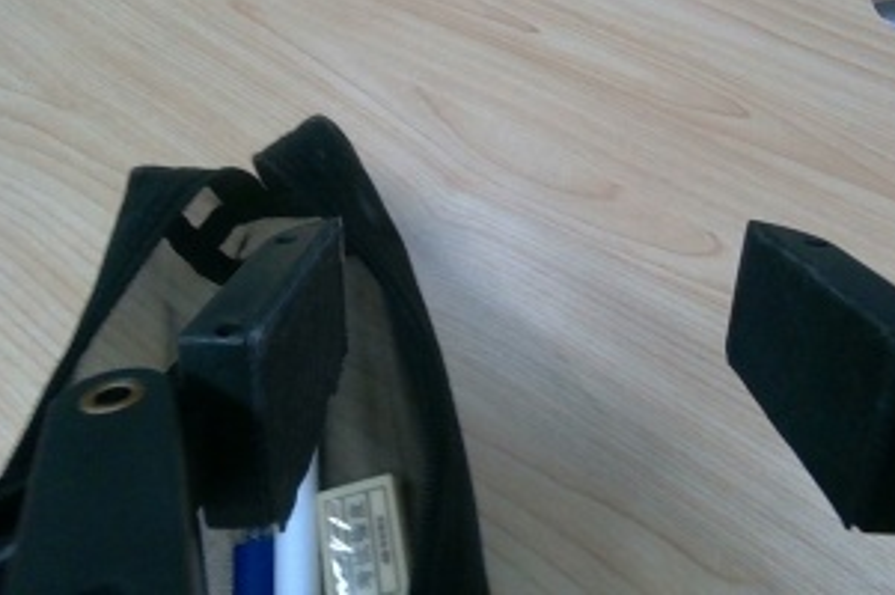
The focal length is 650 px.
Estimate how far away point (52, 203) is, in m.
0.260
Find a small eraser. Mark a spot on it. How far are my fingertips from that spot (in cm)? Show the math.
Where the fingertips would meet: at (525, 275), depth ~ 11.2 cm
Small eraser: at (358, 513), depth ~ 18.2 cm
Ahead = object depth - fingertip depth = 18.2 - 11.2 = 7.0 cm
Right of the fingertips ~ -4.2 cm
Down from the fingertips ~ 7.2 cm
Distance = sqrt(ahead**2 + right**2 + down**2) = sqrt(7.0**2 + (-4.2)**2 + 7.2**2) = 10.9 cm
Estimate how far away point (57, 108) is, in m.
0.289
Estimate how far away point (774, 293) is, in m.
0.093
